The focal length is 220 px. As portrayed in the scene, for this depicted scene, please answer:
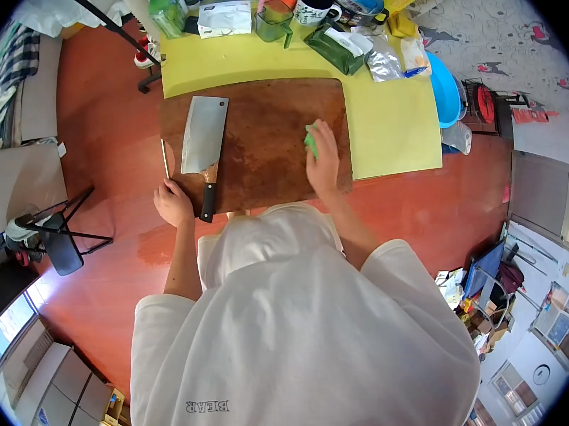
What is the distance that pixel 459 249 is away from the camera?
191.2 centimetres

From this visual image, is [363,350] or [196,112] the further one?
[196,112]

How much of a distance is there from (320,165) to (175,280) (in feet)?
1.204

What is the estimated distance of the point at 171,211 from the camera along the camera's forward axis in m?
0.441

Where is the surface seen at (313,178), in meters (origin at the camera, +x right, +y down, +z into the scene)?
(0.063, -0.074, 0.467)

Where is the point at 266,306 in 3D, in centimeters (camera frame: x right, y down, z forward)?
(-2.2, 11.6, 25.4)

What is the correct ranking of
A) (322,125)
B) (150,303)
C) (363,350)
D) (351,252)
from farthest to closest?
(322,125), (351,252), (150,303), (363,350)

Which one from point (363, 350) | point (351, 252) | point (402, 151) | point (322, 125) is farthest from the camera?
point (402, 151)

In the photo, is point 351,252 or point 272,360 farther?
point 351,252

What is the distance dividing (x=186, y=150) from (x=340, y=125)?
36.6 centimetres

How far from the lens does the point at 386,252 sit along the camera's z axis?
33.8cm

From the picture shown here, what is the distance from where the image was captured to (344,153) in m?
0.516

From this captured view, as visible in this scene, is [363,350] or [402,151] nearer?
[363,350]

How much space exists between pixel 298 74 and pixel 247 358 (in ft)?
1.806

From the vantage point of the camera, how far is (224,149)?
18.31 inches

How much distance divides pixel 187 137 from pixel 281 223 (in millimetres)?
289

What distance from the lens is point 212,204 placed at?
18.67 inches

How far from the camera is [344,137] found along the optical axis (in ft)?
1.658

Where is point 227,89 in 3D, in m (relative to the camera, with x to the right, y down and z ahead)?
(-0.124, -0.280, 0.425)

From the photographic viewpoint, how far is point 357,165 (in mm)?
546

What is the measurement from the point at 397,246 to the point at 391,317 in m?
0.166

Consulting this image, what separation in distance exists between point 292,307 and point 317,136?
1.158 ft

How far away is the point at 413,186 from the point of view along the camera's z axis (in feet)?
4.862
